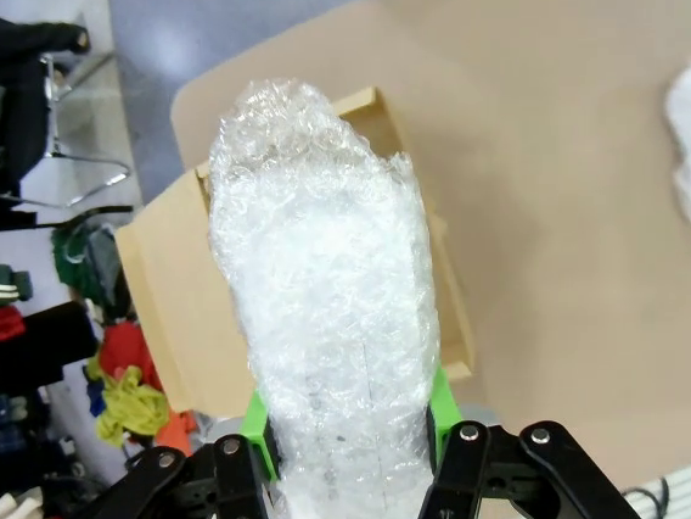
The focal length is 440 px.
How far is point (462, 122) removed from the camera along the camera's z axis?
0.399 meters

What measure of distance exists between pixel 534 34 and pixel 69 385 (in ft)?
7.642

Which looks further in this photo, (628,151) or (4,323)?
(4,323)

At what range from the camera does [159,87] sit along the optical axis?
1.515 metres

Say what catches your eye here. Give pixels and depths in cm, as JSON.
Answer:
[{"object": "box", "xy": [179, 308], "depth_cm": 44.5}]

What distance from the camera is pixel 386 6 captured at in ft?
1.324

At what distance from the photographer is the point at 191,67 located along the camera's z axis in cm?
146.5

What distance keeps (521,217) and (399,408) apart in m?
0.325

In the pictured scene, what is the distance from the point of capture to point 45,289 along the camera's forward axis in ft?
5.913

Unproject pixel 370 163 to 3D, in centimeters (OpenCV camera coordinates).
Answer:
(0.6, -2.3, 10.4)

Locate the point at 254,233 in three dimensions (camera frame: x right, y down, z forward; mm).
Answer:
(-22, -6, 108)

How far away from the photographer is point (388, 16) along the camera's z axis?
1.327ft

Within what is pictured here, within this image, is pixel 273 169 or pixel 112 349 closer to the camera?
pixel 273 169

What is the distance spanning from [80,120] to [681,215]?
6.858ft

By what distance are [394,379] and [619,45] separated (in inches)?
16.54

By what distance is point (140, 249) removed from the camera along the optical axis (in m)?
0.483

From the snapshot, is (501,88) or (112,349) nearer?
(501,88)

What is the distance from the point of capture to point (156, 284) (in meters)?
0.473
